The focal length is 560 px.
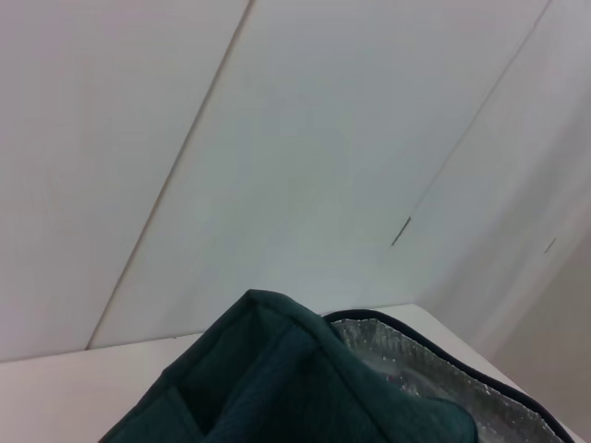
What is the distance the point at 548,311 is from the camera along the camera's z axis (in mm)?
1611

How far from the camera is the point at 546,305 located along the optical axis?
63.60 inches

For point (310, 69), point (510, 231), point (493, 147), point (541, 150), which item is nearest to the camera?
point (310, 69)

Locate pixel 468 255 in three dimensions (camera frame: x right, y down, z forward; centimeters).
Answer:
(29.4, 5.1, 93.0)

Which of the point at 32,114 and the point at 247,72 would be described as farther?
the point at 247,72

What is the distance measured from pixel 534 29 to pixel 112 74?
49.0cm

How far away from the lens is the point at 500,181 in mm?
825

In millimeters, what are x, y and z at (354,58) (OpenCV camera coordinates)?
(49, -127, 431)

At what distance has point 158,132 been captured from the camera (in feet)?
1.132

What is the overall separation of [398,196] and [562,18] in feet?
0.907

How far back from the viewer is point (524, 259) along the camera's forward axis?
4.025 ft

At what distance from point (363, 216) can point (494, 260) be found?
0.562 m

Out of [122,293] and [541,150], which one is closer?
[122,293]

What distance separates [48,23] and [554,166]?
35.30 inches

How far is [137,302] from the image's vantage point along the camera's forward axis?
1.407ft

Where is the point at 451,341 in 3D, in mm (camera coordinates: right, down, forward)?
(234, 170, 819)

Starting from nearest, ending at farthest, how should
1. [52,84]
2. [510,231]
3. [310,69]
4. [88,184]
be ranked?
[52,84], [88,184], [310,69], [510,231]

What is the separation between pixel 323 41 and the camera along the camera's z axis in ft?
1.303

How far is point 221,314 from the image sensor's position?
520mm

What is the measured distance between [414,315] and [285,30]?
0.567 meters

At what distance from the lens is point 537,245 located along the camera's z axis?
4.043 feet

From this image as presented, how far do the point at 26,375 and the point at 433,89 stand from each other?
1.376ft
